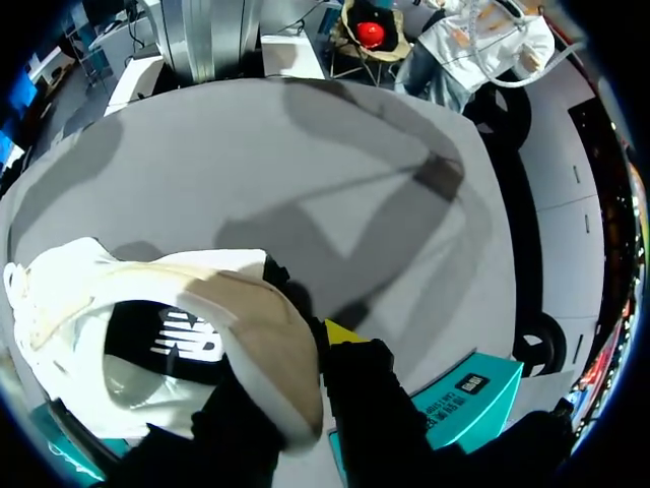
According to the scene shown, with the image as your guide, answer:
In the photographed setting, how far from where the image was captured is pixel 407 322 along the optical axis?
30.4 cm

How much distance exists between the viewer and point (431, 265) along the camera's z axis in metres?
0.33

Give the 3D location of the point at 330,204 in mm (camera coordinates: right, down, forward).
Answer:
(18, -52, 293)

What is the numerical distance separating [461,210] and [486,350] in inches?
14.37

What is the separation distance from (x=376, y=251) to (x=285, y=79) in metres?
0.34

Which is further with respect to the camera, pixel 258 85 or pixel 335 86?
pixel 335 86

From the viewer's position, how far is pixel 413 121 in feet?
1.23

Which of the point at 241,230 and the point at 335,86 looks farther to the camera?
the point at 335,86

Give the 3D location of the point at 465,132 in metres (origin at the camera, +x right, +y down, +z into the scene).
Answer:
(0.426, -0.314, 0.446)

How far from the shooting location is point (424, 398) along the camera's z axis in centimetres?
27.2

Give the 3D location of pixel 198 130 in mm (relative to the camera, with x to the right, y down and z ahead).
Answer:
(-176, -166, 253)

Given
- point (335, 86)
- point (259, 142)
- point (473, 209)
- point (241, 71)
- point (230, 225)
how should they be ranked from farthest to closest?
1. point (241, 71)
2. point (473, 209)
3. point (335, 86)
4. point (259, 142)
5. point (230, 225)

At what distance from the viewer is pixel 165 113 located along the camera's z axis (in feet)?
0.78

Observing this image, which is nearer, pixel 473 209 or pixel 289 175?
pixel 289 175

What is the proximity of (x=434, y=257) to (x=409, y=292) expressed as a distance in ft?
0.27

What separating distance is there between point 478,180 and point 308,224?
47.3 centimetres

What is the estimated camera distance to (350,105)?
33.3 centimetres

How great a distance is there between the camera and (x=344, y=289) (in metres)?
0.28

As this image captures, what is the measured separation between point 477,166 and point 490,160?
12.3 centimetres

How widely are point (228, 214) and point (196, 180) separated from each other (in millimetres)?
68

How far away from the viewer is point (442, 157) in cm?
38.4

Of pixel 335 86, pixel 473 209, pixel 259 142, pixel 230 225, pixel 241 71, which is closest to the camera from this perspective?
pixel 230 225

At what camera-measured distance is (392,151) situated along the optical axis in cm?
34.1
